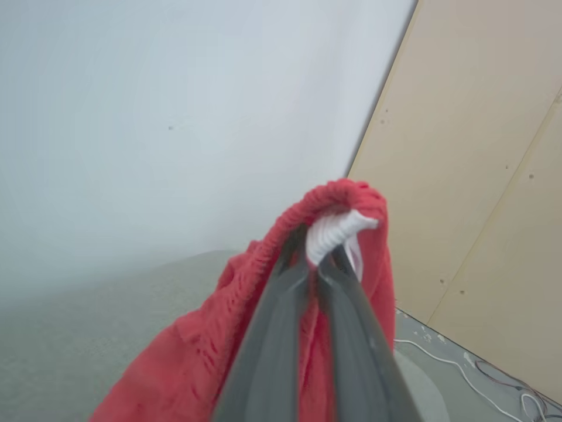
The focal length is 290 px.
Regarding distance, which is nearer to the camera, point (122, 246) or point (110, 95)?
point (110, 95)

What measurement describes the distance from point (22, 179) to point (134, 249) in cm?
24.4

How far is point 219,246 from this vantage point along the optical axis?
79.9 cm

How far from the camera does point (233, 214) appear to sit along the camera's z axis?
0.786 metres

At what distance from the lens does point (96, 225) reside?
0.527 m

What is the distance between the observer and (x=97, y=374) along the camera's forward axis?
11.62 inches

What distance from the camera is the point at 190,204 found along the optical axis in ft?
2.213

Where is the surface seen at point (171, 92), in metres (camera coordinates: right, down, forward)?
(-0.199, -0.215, 0.532)

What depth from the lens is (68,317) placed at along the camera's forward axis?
35.9cm

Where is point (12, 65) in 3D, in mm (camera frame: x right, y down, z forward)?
(-332, -180, 356)

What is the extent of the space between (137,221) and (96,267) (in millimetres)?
115

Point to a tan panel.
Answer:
[540, 176]

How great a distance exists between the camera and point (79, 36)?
39.5cm

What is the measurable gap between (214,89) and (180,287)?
39.3cm

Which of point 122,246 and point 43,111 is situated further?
point 122,246

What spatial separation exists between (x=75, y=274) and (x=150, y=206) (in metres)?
0.181

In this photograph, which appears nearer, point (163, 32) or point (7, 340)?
point (7, 340)

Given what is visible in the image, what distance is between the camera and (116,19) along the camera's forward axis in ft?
1.358
